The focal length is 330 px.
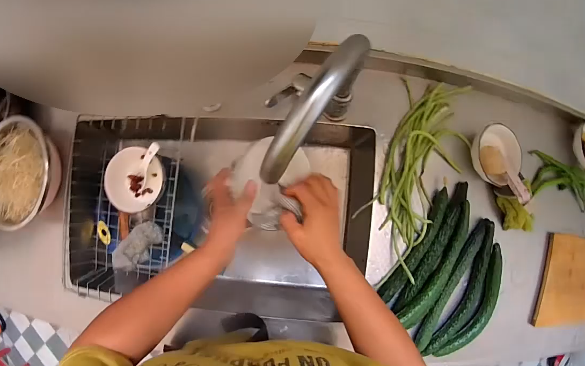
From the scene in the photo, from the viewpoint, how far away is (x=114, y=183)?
23.57 inches

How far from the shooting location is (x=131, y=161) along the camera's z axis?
61.3cm

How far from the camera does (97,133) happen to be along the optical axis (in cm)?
59.0

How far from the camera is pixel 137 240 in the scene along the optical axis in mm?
634

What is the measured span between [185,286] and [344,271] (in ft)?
0.70

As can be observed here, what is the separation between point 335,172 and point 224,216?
14.13 inches

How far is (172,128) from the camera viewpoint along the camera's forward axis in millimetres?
580

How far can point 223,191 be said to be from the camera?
49.5 centimetres

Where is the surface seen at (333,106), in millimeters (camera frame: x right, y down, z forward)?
(72, -129, 550)

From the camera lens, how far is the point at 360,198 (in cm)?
76.0

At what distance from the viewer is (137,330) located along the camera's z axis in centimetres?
33.4

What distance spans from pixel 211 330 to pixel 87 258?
0.36 meters

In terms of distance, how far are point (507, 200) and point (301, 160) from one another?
0.42 metres

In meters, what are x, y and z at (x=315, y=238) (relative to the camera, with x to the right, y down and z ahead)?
(0.031, 0.073, 0.438)

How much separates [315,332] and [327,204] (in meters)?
0.35

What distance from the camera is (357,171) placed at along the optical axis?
2.527ft

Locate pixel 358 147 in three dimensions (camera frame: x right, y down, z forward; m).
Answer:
(0.158, -0.085, 0.774)
